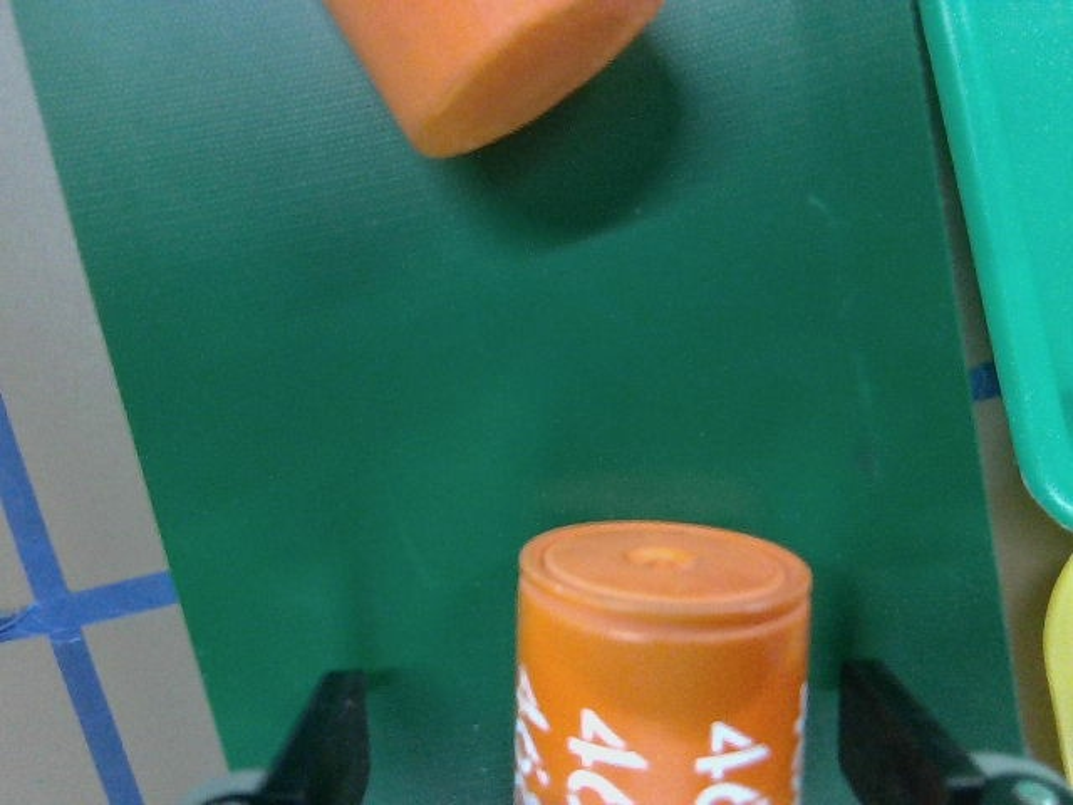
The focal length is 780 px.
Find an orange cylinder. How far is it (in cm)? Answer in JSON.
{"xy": [664, 629], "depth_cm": 10.5}
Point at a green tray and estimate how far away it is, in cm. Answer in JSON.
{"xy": [668, 306], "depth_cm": 13.7}
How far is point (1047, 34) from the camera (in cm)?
19.2
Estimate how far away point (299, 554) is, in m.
0.143
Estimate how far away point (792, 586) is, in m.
0.114
